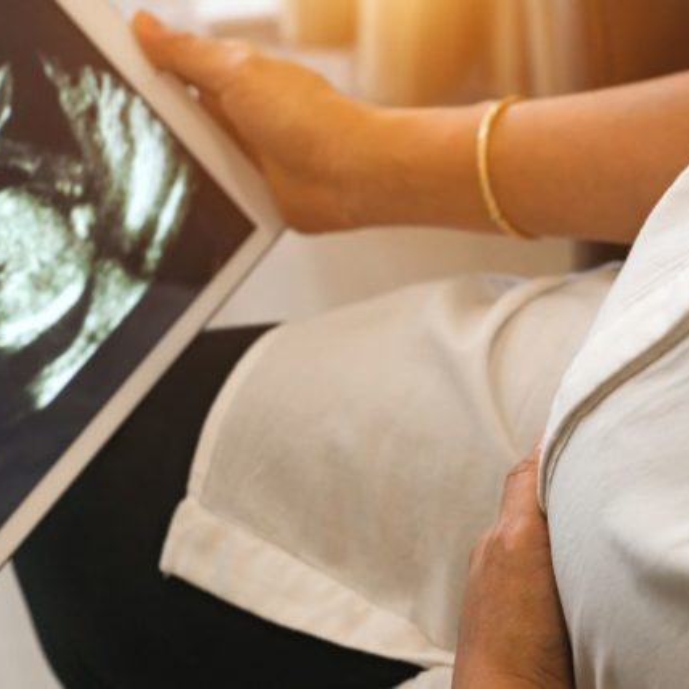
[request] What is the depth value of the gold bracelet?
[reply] 105.4 centimeters
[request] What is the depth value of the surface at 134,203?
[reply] 102.8 centimeters
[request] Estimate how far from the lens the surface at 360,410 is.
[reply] 96.3 centimeters
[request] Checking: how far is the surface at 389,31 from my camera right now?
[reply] 135.7 centimeters
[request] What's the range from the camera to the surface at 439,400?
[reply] 94.5 centimeters
